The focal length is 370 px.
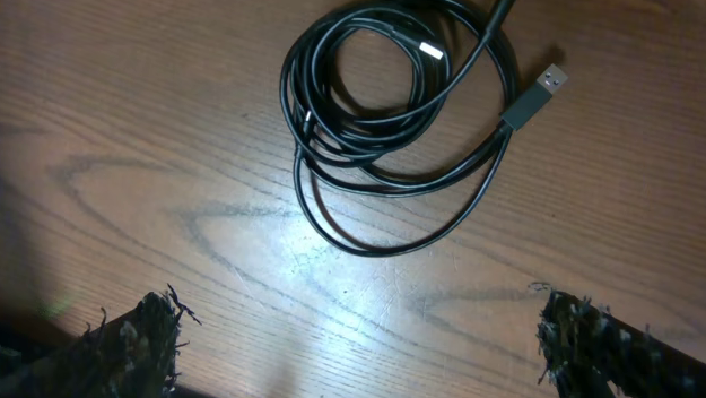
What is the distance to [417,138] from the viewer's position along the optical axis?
0.245 metres

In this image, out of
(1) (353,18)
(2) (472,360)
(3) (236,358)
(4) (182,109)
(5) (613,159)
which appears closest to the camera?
(1) (353,18)

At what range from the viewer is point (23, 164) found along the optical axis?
29.4cm

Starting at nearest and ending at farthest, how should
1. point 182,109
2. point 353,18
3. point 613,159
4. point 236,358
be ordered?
point 353,18 < point 613,159 < point 182,109 < point 236,358

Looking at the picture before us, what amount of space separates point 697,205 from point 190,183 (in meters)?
0.345

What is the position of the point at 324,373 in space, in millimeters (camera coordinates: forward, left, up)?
(306, 24, -146)

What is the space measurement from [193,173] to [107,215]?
89 millimetres

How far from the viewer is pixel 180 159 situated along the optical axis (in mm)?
273

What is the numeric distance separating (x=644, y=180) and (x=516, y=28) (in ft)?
0.412

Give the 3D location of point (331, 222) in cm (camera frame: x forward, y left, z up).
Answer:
(26.9, 1.6, -1.7)

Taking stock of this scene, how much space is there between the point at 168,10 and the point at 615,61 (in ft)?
0.940

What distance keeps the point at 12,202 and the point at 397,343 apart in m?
0.341

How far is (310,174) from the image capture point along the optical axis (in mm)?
262

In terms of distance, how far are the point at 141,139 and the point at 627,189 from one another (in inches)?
13.38

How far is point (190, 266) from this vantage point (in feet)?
0.974

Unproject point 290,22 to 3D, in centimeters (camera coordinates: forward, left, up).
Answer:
(23.6, 4.0, 11.5)

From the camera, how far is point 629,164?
230mm

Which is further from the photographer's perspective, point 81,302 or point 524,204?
point 81,302

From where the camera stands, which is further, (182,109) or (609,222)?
(182,109)

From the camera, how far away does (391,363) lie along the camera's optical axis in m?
0.294

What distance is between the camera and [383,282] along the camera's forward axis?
0.905 feet

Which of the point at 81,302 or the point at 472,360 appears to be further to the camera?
the point at 81,302

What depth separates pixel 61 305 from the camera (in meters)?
0.328
